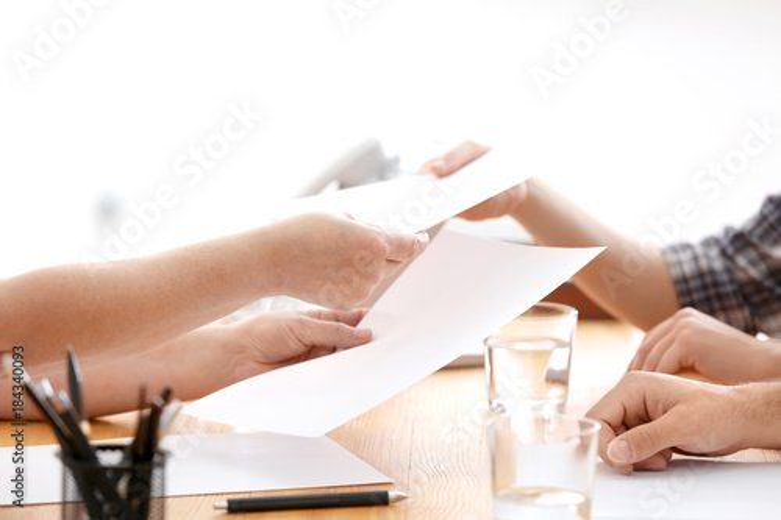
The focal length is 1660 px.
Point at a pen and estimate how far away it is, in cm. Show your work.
Pixel: (310, 502)
Edge pixels: (214, 506), (406, 497)
Size in the image = sqrt((406 - 214)**2 + (506 - 497)**2) = 192 px
Actual size ~ 12.7 cm
Distance from the camera = focal length * actual size / size in the image = 1660 * 12.7 / 192 = 109.8 cm
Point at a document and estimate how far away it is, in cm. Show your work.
Pixel: (403, 336)
Edge pixels: (213, 420), (600, 249)
Size in the image = sqrt((600 - 213)**2 + (420 - 249)**2) = 423 px
Actual size ~ 32.3 cm
Distance from the camera = focal length * actual size / size in the image = 1660 * 32.3 / 423 = 126.8 cm
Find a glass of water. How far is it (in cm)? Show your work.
Pixel: (531, 359)
Edge pixels: (500, 413), (558, 303)
Size in the image = sqrt((558 - 500)**2 + (413 - 303)**2) = 124 px
Actual size ~ 9.5 cm
Distance from the camera = focal length * actual size / size in the image = 1660 * 9.5 / 124 = 127.2 cm
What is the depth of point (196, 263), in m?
1.180
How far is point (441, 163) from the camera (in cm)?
149.0
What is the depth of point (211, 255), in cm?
118.7
